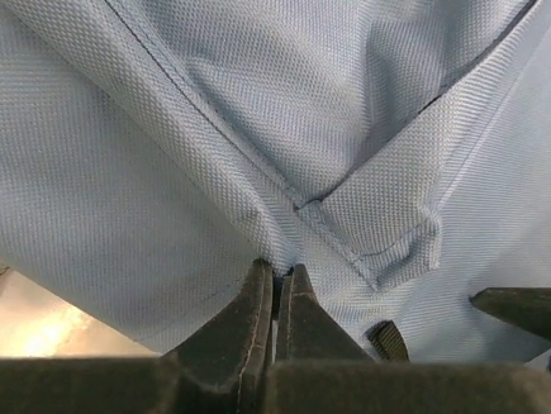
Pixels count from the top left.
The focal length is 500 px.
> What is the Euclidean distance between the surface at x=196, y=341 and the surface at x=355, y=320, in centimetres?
~9.2 cm
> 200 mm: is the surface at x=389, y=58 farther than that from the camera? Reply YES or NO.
NO.
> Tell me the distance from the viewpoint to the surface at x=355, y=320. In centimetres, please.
Depth: 16.8 cm.
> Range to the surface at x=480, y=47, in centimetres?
It's about 15.7 cm away.
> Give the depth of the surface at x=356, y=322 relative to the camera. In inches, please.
I'd estimate 6.6 in.
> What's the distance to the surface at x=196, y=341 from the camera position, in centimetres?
8.8 cm or so.
